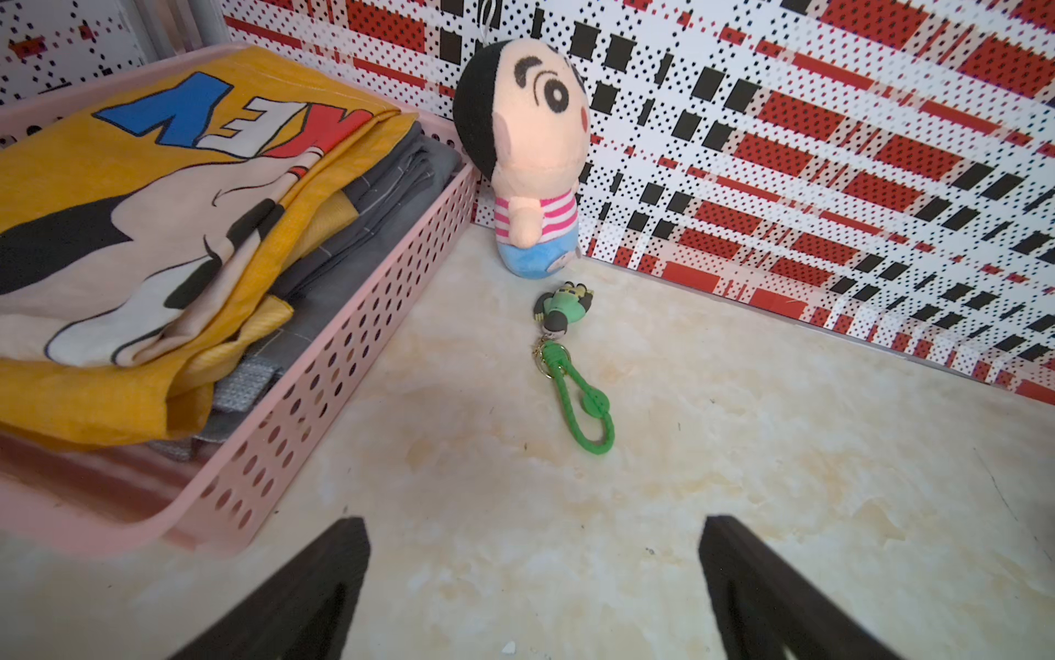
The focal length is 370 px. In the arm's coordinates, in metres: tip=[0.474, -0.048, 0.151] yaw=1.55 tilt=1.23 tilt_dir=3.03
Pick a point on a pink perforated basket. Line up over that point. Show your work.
Pink perforated basket: at (319, 400)
Going straight down, the gripper lands at: (471, 616)
Gap right in the picture ≈ -0.100 m
Gap up in the picture ≈ 0.087 m
Picture right, in the arm's axes = (cos(yaw), sin(yaw)) = (cos(1.55), sin(1.55)) = (0.021, 1.000)
Picture up, in the arm's axes = (-sin(yaw), cos(yaw)) = (-1.000, 0.021)
Move = gap right × picture right + gap up × picture up = -0.100 × (0.021, 1.000) + 0.087 × (-1.000, 0.021) = (-0.089, -0.098) m
Target = tip + move = (0.474, -0.048) + (-0.089, -0.098) = (0.385, -0.146) m
Length of the move = √((-0.089)² + (-0.098)²) = 0.132 m
Already lined up (within 0.02 m)? 0.132 ≥ 0.02, so no
